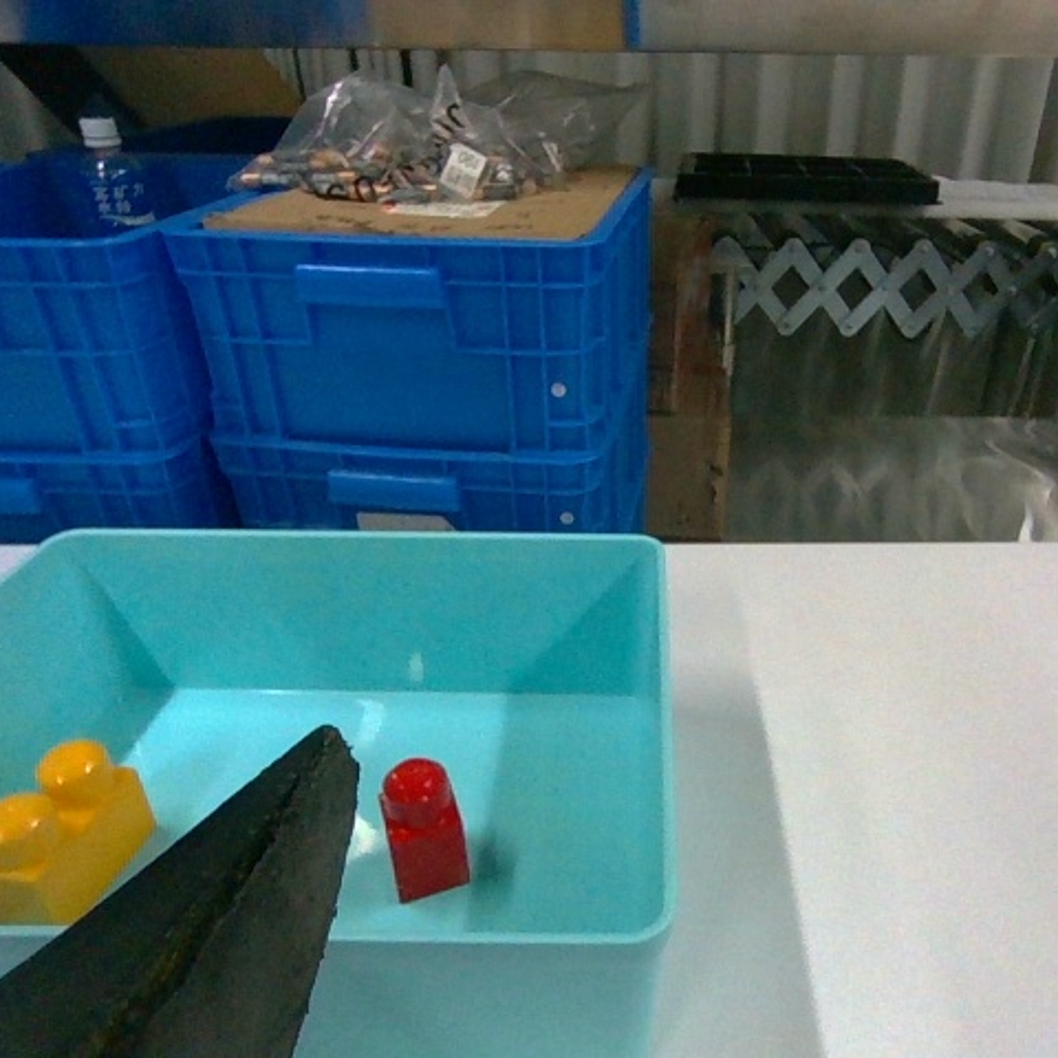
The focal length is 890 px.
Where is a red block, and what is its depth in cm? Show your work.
Location: (424, 829)
Edges: (386, 835), (462, 821)
Size in pixels = sqrt((462 - 386)^2 + (835 - 821)^2) = 77 px
Real size ≈ 3.1 cm
Depth = focal length * real size / size in pixels = 890 * 3.1 / 77 = 35.8 cm
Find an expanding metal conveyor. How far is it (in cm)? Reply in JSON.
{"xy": [913, 278], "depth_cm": 150.8}
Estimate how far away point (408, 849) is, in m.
0.361
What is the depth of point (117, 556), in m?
0.454
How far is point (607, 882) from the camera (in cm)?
38.8
